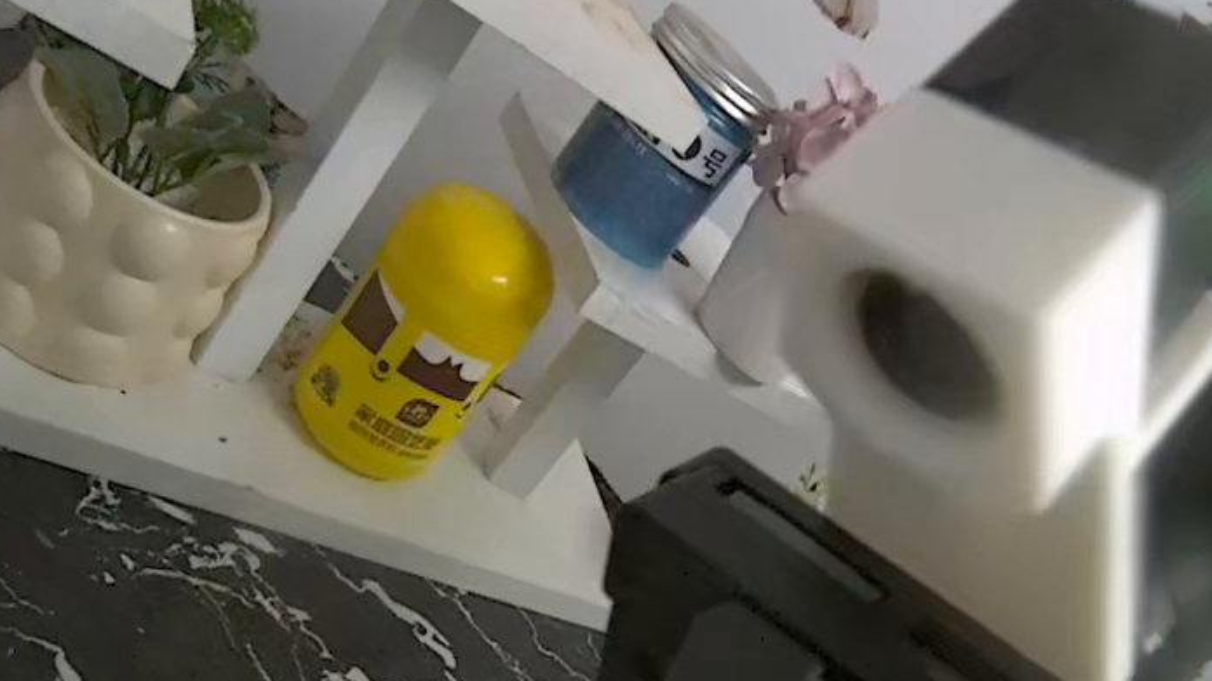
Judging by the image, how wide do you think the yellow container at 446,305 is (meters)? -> 0.069 meters or so.
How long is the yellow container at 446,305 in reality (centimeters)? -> Best guess, 13.0 centimeters.
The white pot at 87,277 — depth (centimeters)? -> The white pot at 87,277 sits about 41.8 centimeters away.
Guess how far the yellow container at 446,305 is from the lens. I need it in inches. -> Estimated at 19.2 inches.
